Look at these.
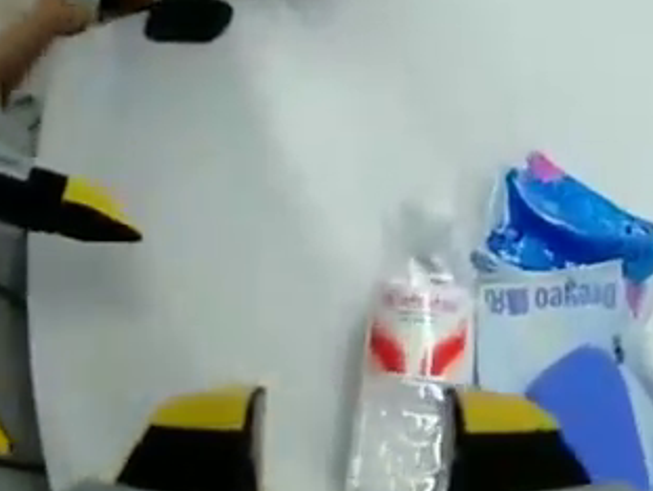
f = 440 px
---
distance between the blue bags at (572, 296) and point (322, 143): 8.2 in
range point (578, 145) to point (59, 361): 16.9 in
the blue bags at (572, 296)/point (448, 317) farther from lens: the blue bags at (572, 296)
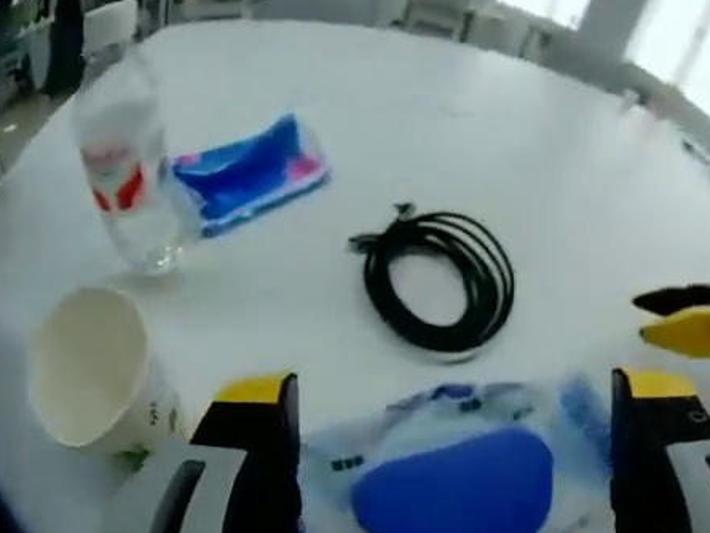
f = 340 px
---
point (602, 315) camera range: 9.3 in
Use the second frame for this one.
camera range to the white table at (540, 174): 14.8 in
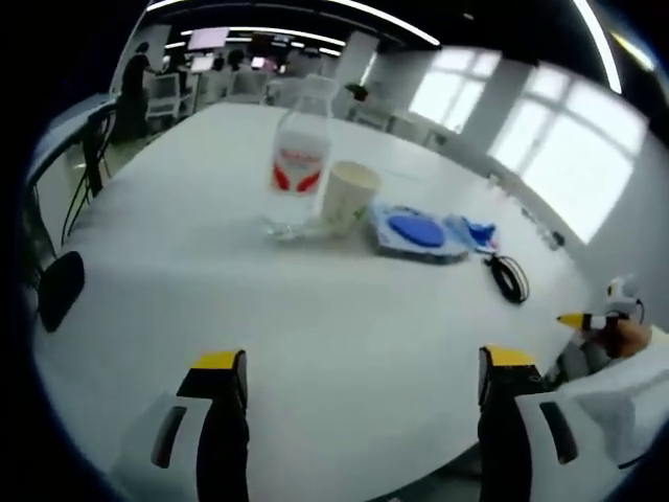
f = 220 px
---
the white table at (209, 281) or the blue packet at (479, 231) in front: the white table
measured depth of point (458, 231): 15.4 in
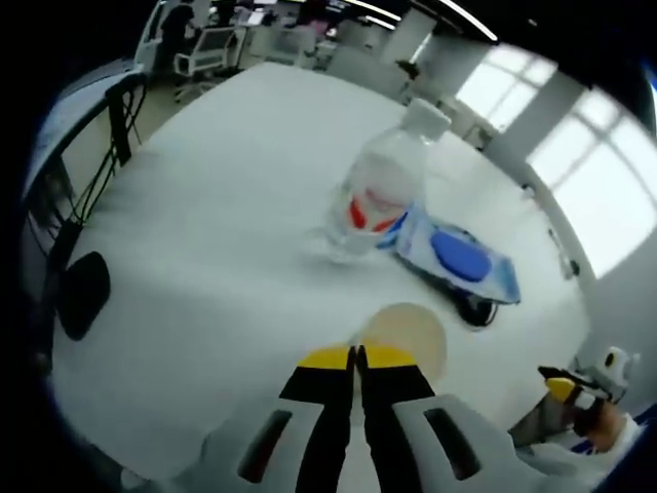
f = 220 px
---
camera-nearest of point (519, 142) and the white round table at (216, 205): the white round table at (216, 205)
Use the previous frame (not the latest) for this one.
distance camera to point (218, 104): 26.3 in
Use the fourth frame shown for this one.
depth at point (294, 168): 11.6 in
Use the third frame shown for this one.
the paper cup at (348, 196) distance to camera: 9.2 in
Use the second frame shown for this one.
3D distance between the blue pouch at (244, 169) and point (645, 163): 30.1 in
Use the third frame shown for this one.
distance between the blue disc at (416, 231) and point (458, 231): 4.4 in
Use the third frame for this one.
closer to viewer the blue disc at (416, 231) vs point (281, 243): point (281, 243)
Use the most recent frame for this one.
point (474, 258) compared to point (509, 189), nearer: point (474, 258)
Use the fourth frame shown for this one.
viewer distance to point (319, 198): 11.1 in
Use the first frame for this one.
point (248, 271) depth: 10.9 in
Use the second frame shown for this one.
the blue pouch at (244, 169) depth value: 10.8 in
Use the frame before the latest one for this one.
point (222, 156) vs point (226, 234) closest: point (226, 234)
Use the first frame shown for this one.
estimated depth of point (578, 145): 12.8 in
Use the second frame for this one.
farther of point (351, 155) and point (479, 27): point (479, 27)
